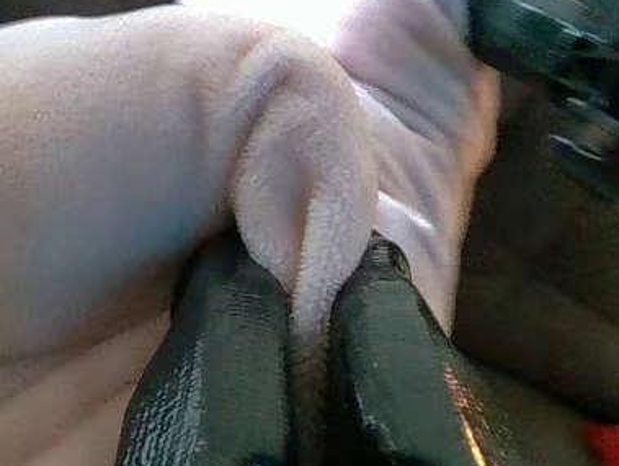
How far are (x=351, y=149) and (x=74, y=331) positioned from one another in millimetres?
46

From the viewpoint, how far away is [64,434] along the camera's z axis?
0.287 ft

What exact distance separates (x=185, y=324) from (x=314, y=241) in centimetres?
1.8

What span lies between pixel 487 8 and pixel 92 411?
7.29 inches

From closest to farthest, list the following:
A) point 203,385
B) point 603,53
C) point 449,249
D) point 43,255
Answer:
point 203,385
point 43,255
point 449,249
point 603,53

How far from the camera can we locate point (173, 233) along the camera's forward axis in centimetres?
8.4

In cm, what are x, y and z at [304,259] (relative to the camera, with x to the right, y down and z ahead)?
(-0.1, 0.3, 7.6)

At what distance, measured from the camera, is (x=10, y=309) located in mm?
86

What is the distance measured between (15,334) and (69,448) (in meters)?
0.02

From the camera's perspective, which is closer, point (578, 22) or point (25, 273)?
point (25, 273)

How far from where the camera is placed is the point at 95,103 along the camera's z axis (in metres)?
0.08

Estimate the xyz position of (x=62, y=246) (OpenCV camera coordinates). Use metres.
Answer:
(-0.033, 0.002, 0.084)

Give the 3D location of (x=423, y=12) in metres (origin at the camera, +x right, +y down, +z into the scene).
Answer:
(0.036, -0.070, 0.210)

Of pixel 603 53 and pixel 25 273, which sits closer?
pixel 25 273

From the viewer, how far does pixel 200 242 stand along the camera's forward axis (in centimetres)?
8.3

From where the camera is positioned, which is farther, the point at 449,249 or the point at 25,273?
the point at 449,249

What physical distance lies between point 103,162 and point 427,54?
151mm

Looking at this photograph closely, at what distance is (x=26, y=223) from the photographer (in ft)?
0.27

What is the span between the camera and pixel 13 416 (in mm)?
88

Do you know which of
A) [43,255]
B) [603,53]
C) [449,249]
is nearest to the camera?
[43,255]

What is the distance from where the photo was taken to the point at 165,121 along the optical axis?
81 millimetres

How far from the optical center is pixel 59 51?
0.08 meters
